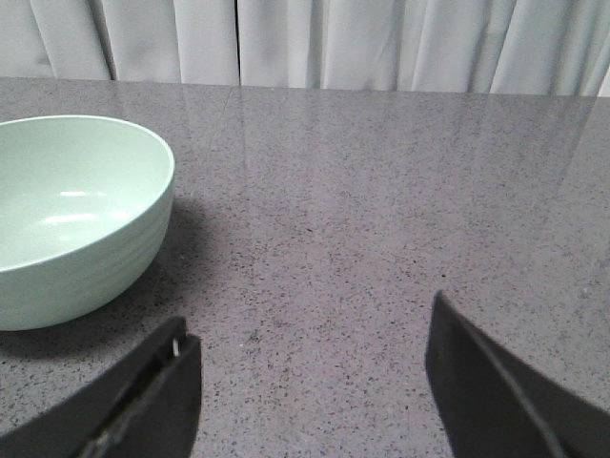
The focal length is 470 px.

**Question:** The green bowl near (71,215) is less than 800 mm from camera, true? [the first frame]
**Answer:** yes

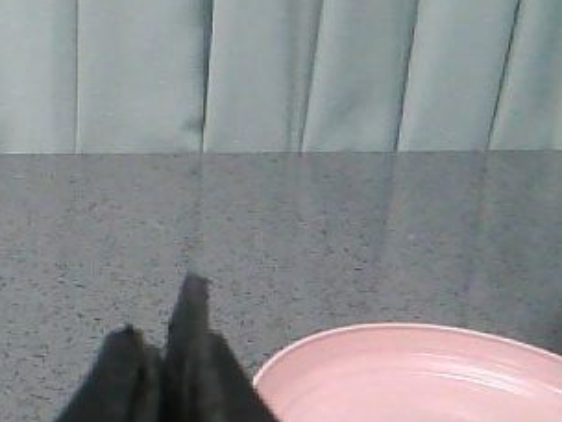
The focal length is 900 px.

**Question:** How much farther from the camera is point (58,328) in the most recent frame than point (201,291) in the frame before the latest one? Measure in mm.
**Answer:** 132

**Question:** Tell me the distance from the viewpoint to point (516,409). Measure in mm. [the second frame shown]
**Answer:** 465

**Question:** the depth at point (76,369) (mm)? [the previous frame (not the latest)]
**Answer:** 315

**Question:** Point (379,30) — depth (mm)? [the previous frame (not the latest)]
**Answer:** 678

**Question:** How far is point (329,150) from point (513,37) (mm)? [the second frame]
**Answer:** 200

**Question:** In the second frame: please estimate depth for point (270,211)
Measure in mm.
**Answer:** 704

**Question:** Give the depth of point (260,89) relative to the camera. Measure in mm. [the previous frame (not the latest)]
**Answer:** 722

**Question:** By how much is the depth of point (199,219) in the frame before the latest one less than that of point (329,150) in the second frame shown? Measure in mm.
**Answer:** 414

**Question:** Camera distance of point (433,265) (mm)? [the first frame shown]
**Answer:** 408

